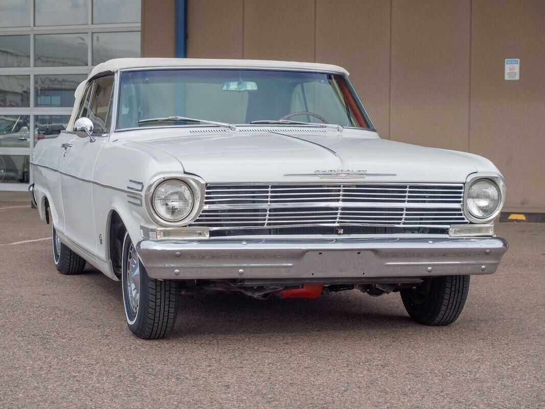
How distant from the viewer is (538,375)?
390 cm

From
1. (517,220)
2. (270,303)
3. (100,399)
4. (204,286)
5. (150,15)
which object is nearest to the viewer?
(100,399)

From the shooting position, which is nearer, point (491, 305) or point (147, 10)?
point (491, 305)

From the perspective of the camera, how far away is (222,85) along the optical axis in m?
5.45

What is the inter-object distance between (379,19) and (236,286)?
10399 mm

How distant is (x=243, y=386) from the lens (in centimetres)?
365

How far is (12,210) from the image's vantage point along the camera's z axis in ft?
41.6

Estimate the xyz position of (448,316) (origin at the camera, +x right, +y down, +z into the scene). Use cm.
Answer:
(103, 65, 483)

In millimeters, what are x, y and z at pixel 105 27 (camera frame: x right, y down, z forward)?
(-3299, -3486, 16266)

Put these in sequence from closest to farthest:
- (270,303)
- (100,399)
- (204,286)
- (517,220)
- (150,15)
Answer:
(100,399), (204,286), (270,303), (517,220), (150,15)

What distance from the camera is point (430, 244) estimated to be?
14.0 feet

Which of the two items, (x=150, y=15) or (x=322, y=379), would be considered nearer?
(x=322, y=379)

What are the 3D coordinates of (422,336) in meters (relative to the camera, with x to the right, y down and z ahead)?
(0.86, 0.75, 4.71)

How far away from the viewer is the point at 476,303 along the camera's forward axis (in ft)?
18.8

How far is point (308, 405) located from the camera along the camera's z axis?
3.39 m

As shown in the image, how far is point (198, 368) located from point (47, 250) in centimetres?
475

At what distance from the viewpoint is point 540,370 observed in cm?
398

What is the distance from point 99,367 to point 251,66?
252cm

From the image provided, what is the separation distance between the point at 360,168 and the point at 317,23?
10.3 metres

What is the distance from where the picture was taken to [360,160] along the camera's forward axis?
428 centimetres

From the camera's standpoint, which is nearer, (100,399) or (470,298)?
(100,399)

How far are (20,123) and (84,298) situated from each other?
11974 mm

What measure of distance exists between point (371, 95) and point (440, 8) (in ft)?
5.97
